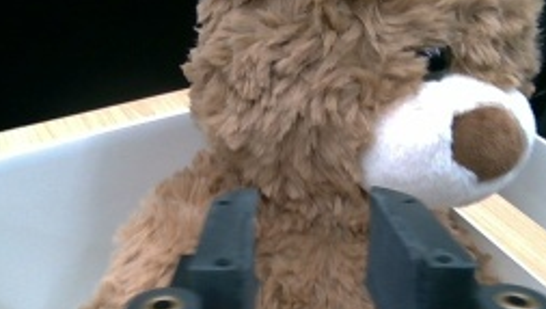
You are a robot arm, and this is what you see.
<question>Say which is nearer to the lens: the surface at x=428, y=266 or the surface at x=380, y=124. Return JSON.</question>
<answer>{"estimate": "surface at x=428, y=266"}</answer>
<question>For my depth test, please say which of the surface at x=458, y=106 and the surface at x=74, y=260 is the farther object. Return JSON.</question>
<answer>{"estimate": "surface at x=74, y=260"}</answer>
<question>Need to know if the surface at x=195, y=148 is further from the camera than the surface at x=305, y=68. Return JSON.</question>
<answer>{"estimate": true}</answer>
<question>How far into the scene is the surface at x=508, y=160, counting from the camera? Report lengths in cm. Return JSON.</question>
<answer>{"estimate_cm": 14}</answer>
